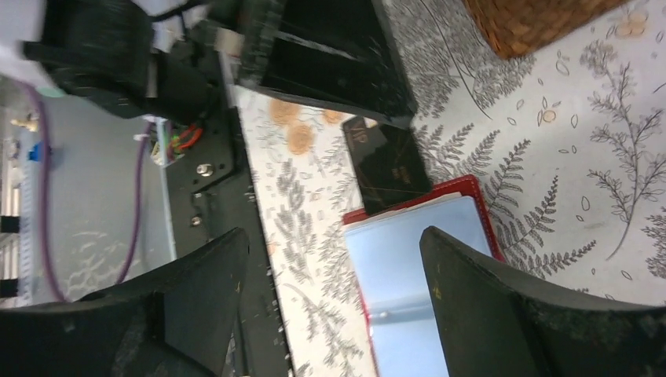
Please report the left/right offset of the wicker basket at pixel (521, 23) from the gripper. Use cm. 10.7 to the right
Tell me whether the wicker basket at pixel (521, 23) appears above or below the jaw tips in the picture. above
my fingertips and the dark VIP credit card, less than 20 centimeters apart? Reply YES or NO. YES
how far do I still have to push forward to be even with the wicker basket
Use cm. 11.6
